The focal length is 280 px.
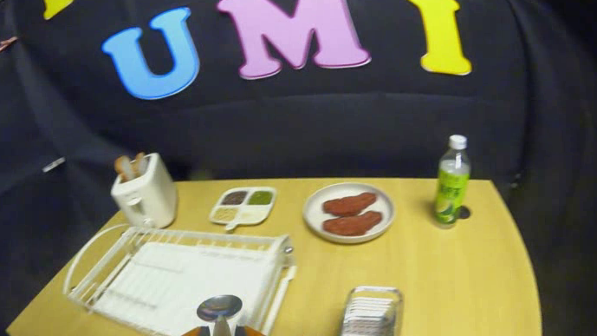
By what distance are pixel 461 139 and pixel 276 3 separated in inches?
21.46

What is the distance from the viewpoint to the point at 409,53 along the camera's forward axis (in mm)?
654

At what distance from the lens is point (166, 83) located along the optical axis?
73.1 cm

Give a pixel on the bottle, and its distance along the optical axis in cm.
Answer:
(451, 192), 50.2 cm

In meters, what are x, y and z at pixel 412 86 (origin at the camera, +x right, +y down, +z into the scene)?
(0.314, -0.257, 0.695)

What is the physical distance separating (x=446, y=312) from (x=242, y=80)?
74.3cm

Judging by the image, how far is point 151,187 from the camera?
59.5 cm

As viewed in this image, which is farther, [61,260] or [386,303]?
[61,260]

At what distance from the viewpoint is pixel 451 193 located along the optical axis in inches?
19.79

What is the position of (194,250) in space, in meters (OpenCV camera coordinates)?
(-0.214, 0.196, 0.540)

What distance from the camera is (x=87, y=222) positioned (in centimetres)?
88.6

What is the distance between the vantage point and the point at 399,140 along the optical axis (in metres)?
0.768

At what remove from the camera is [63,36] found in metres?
0.616

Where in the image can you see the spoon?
(221,325)

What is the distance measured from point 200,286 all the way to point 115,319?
0.188 metres

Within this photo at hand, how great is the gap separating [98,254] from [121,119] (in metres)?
0.512

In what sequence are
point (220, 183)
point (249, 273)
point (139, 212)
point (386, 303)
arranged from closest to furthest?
point (386, 303) < point (249, 273) < point (139, 212) < point (220, 183)

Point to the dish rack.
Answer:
(176,278)

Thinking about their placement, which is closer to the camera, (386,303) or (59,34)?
(386,303)

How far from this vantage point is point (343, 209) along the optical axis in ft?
2.023
